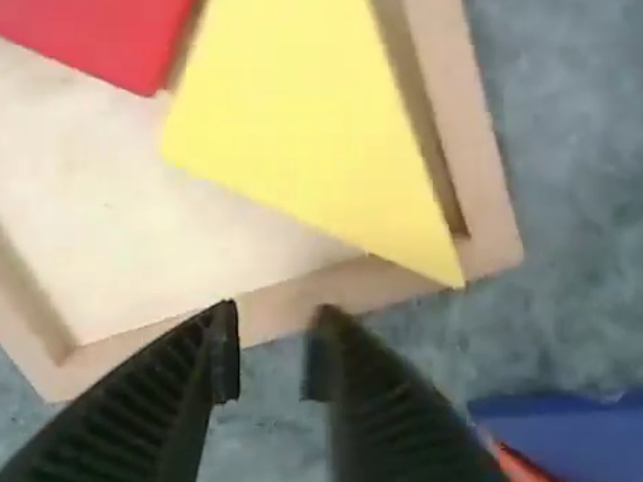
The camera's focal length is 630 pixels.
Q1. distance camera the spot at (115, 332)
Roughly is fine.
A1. Looks like 16 cm.

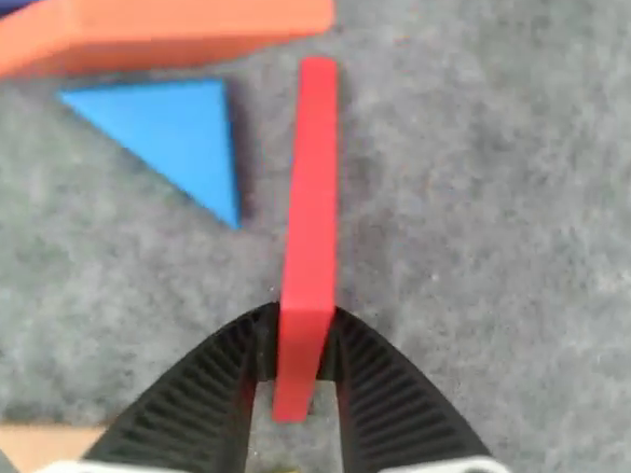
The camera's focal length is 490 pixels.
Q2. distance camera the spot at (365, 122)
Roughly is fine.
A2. Looks like 13 cm.

